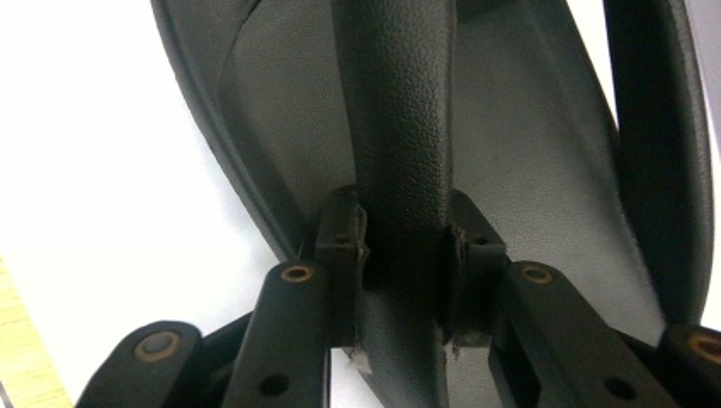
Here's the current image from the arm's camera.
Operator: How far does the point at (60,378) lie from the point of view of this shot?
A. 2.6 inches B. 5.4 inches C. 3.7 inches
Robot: B.
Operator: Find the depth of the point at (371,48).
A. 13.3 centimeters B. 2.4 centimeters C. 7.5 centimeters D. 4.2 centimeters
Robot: C.
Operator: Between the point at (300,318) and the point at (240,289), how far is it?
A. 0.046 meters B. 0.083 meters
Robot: B.
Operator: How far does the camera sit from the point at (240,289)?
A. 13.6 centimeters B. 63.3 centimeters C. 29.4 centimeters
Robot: A.
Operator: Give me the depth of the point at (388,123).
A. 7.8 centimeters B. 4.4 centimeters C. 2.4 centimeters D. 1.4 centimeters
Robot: A.
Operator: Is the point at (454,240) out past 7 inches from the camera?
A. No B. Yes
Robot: A.
